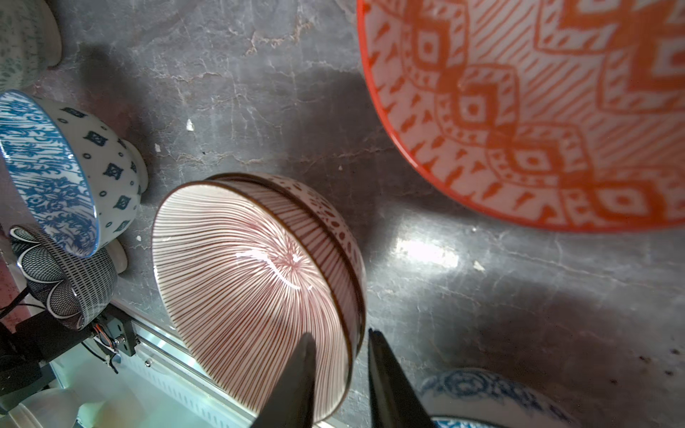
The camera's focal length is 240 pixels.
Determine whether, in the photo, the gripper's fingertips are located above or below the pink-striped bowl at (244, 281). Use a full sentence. In the photo, the gripper's fingertips are below the pink-striped bowl at (244, 281).
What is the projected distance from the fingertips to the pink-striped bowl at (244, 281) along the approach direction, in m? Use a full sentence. The forward distance from the fingertips along the approach axis to the pink-striped bowl at (244, 281) is 0.055 m.
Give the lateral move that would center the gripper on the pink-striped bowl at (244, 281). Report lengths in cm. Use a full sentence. To be in line with the pink-striped bowl at (244, 281), the fingertips should slide 6.1 cm to the left.
